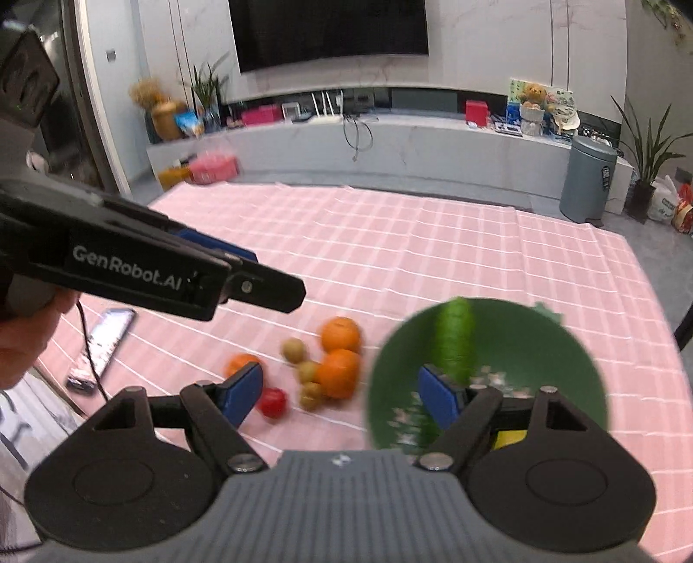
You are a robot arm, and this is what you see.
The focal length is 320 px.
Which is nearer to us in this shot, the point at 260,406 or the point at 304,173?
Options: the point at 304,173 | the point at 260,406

the point at 260,406

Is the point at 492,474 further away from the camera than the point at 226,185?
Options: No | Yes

No

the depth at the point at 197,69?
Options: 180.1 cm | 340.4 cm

180.1 cm

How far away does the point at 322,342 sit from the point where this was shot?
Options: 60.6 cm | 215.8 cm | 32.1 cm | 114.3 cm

32.1 cm

